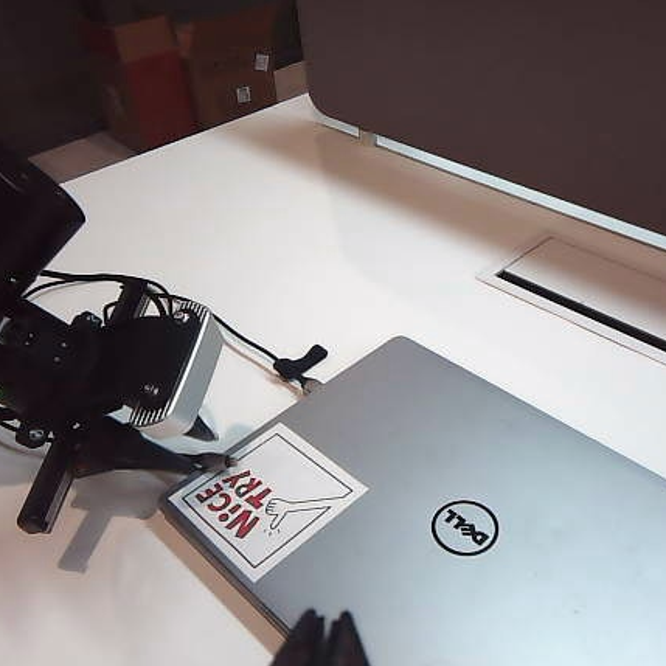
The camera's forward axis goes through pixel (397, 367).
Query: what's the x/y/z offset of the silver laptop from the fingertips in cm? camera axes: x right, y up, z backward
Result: (8.4, -8.4, -30.0)
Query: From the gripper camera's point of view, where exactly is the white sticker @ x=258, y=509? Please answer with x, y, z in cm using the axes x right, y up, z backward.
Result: (-8.6, -8.9, -44.0)
